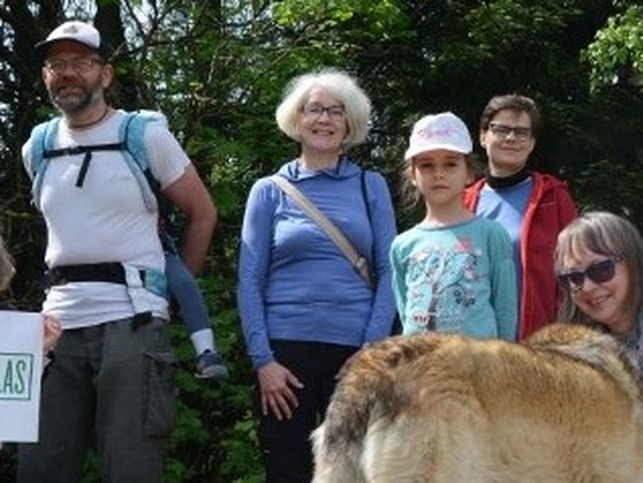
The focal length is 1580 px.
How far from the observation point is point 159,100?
38.1 feet

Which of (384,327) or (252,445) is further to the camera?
(252,445)

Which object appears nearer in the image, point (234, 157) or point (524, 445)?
point (524, 445)

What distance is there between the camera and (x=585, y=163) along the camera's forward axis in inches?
491

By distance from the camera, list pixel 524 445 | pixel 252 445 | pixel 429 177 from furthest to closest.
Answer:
pixel 252 445 > pixel 429 177 > pixel 524 445

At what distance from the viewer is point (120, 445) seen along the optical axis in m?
6.63

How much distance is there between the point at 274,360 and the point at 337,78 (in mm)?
1293

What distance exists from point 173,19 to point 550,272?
19.3 ft

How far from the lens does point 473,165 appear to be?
7432 mm

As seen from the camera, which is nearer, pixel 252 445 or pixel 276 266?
pixel 276 266

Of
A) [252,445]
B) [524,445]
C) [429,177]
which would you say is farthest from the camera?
[252,445]

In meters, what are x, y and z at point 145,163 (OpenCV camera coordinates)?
(-0.75, -0.33, 6.79)

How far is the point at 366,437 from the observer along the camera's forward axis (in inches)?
196

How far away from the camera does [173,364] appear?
679 cm

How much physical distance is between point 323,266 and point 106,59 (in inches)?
51.9

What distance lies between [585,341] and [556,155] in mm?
7050

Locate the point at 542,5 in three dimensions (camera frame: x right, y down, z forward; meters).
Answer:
(1.75, -1.87, 12.42)

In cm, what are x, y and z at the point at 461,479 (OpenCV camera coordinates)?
(44, 75, 494)

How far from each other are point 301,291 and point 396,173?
19.0 feet

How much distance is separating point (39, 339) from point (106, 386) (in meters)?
0.34

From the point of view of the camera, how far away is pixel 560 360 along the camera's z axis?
5362 millimetres

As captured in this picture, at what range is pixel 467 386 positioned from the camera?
16.5 ft

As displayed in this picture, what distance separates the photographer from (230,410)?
1153cm
